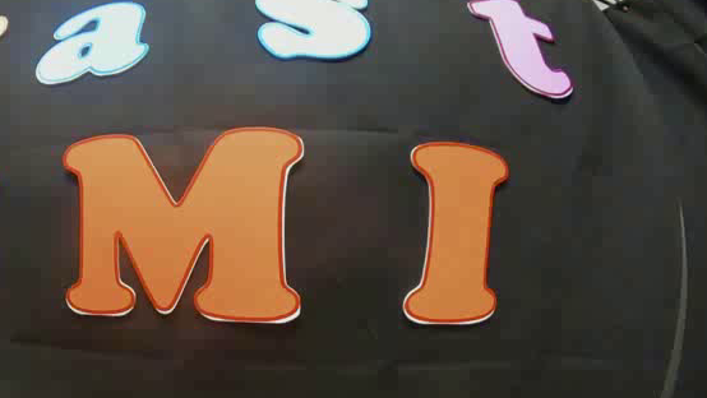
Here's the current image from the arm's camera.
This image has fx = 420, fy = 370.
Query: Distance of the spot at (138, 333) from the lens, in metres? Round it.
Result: Roughly 0.53m
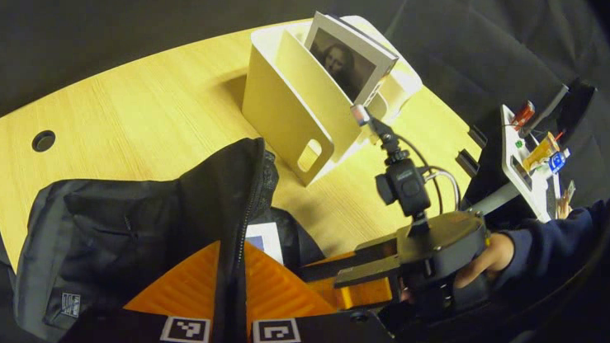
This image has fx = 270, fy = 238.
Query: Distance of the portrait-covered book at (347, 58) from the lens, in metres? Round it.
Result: Roughly 0.42m
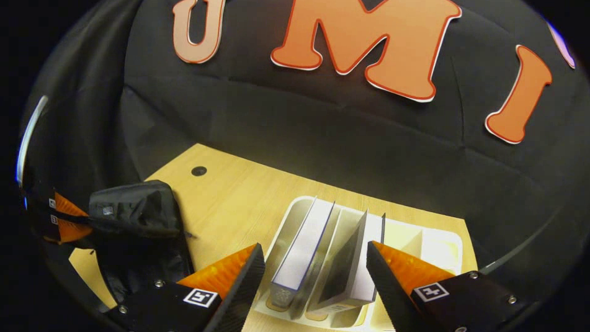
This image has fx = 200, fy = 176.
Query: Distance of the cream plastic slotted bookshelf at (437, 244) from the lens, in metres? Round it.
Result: Roughly 0.28m
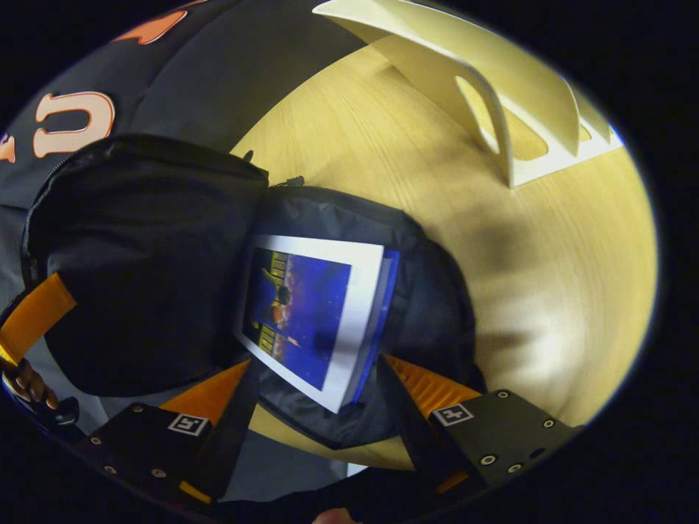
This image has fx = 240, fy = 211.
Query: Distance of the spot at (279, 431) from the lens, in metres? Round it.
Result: Roughly 0.26m
